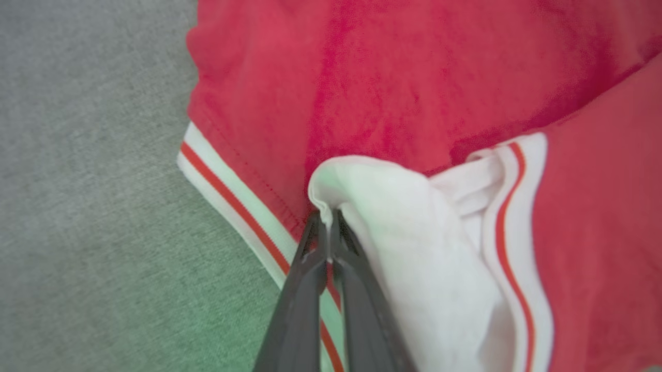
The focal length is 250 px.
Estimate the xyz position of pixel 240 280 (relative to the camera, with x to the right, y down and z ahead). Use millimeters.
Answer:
(-40, 47, 114)

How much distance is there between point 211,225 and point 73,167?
0.079 meters

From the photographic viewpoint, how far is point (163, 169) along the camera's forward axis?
11.9 cm

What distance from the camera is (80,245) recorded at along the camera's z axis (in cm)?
12.1

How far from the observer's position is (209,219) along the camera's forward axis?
116mm

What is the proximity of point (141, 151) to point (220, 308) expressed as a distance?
8.3 centimetres

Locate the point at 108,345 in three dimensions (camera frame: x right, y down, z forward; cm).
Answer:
(-10.7, 8.2, 11.8)

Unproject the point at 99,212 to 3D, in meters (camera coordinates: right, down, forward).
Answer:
(-0.111, 0.018, 0.121)

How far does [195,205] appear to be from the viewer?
0.384 feet

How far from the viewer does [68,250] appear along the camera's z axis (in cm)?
12.1

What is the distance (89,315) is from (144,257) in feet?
0.143

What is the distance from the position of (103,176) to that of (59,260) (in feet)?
0.162

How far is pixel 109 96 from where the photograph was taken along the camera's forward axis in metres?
0.124

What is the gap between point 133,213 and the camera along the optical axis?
0.119m

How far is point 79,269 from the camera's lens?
120 mm

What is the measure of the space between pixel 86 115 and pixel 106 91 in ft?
0.053

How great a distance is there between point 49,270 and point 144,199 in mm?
67

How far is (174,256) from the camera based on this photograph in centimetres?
11.6
